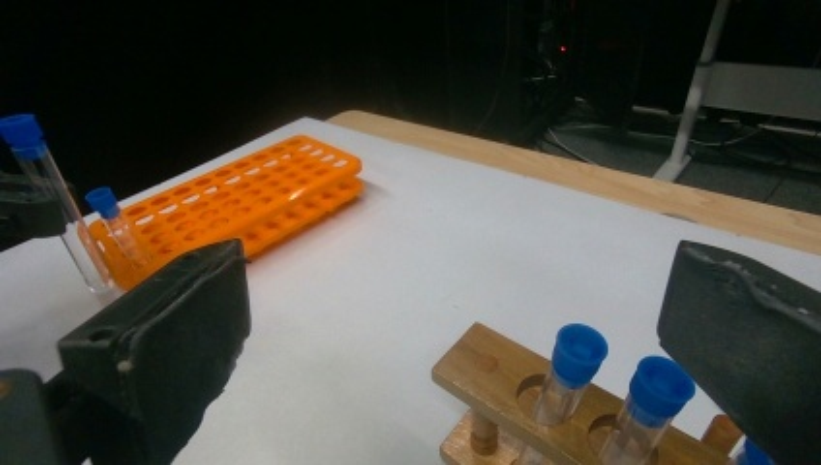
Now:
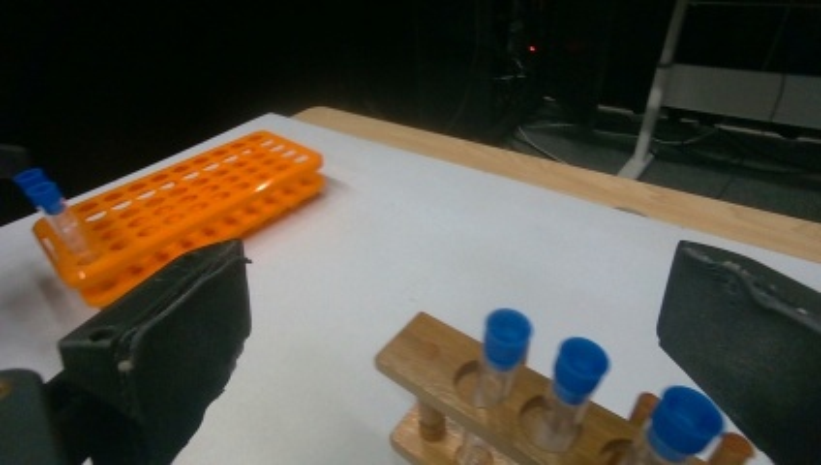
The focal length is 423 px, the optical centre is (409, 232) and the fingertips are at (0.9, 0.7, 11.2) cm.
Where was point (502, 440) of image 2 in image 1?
[568, 460]
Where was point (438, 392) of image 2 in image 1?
[501, 407]
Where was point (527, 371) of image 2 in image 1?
[595, 388]
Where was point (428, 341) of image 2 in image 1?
[486, 354]
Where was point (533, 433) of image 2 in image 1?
[601, 452]
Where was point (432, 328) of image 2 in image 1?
[489, 340]
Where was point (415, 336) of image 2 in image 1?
[472, 347]
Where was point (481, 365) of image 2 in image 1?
[547, 381]
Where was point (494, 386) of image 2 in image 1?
[560, 403]
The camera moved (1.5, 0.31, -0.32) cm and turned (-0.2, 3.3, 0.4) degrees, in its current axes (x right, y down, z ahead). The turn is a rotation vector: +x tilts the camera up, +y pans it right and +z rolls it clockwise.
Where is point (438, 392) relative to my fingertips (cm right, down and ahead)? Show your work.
Same point in image 1: (501, 407)
Lens distortion: small
With the camera's turn undone = (501, 407) rotated by (0.2, -3.3, -0.4) degrees = (477, 403)
Parallax in x = 477 − 438 = 39 px
Pixels from centre = 477 − 409 = 68 px
Depth = (focal length × move right − pixels from centre × move ahead) ÷ parallax = (423 × 1.5 − 68 × (-0.32)) ÷ 39 = (634.5 − (-21.76)) ÷ 39 = 656.26 ÷ 39 = 16.8 cm
Right of the camera = (x − centre x) × depth ÷ focal length = (438 − 409) × 16.8 ÷ 423 = 1.2 cm
Down from the camera = (y − centre y) × depth ÷ focal length = (392 − 232) × 16.8 ÷ 423 = 6.4 cm
From the fingertips = (right, down, depth) − fingertips = (1.2, 6.4, 16.8) − (0.9, 0.7, 11.2) = (0.3, 5.7, 5.6) cm
Between the fingers? no
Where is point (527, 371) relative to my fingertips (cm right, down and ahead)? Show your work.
Same point in image 1: (595, 388)
Lens distortion: small
With the camera's turn undone = (595, 388) rotated by (0.2, -3.3, -0.4) degrees = (567, 382)
Parallax in x = 567 − 527 = 40 px
Pixels from centre = 567 − 409 = 158 px
Depth = (focal length × move right − pixels from centre × move ahead) ÷ parallax = (423 × 1.5 − 158 × (-0.32)) ÷ 40 = (634.5 − (-50.56)) ÷ 40 = 685.06 ÷ 40 = 17.1 cm
Right of the camera = (x − centre x) × depth ÷ focal length = (527 − 409) × 17.1 ÷ 423 = 4.8 cm
Down from the camera = (y − centre y) × depth ÷ focal length = (371 − 232) × 17.1 ÷ 423 = 5.6 cm
From the fingertips = (right, down, depth) − fingertips = (4.8, 5.6, 17.1) − (0.9, 0.7, 11.2) = (3.9, 4.9, 5.9) cm
Between the fingers? no
